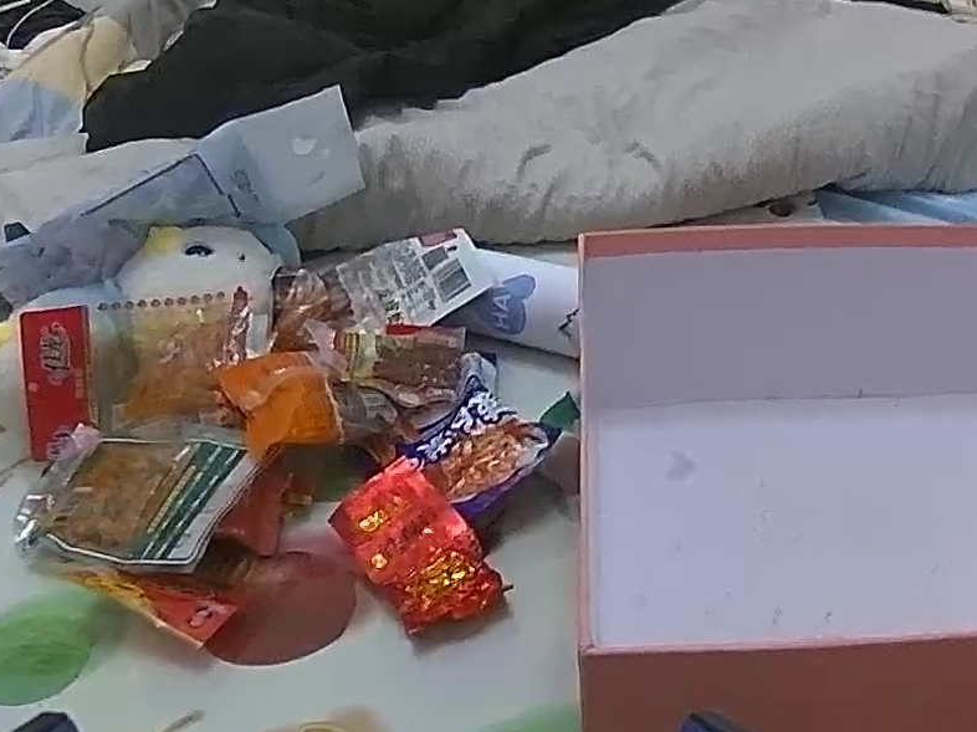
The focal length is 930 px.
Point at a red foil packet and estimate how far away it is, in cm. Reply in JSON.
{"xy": [410, 542], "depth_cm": 47.2}
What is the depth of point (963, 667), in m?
0.24
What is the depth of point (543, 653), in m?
0.43
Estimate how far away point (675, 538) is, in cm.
46.2
